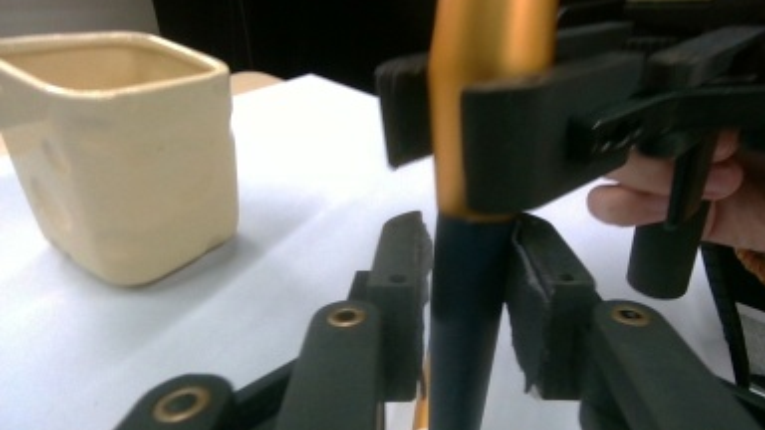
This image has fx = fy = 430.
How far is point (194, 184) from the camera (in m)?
0.23
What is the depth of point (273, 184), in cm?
34.0
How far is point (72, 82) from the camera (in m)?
0.22
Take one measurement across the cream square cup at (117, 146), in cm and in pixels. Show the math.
Actual size ≈ 13.6 cm
Edges: (112, 33), (125, 284)
Apparent size = sqrt((125 - 112)^2 + (284 - 33)^2) = 251 px
